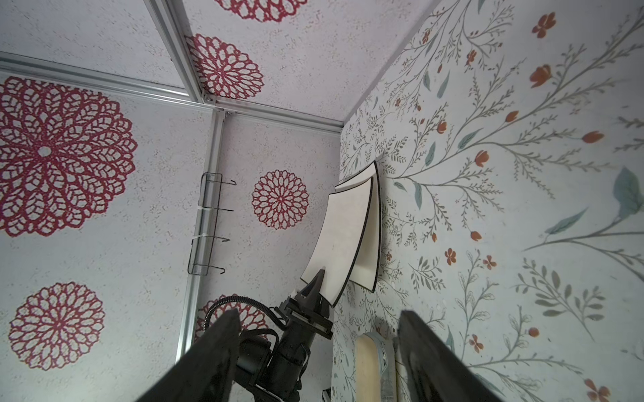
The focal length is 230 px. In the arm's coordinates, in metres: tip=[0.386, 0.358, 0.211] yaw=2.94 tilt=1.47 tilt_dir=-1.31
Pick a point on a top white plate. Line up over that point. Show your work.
Top white plate: pixel (344, 236)
Going straight down, the gripper lands at: (633, 333)
Error right in the image: about -0.280 m
Error up in the image: about 0.186 m
Image right, in the arm's axes = (cos(yaw), sin(yaw)) = (cos(2.94), sin(2.94)) = (-0.980, 0.200)
Image up, in the arm's axes = (-sin(yaw), cos(yaw)) = (-0.200, -0.980)
Move = error right * image right + error up * image up = -0.280 * (-0.980, 0.200) + 0.186 * (-0.200, -0.980) = (0.237, -0.238) m
Target = tip + move = (0.386, 0.358) + (0.237, -0.238) = (0.623, 0.120) m
Length of the move = sqrt(0.237^2 + (-0.238)^2) = 0.336 m
Already lined up (within 0.02 m)? 0.336 >= 0.02, so no
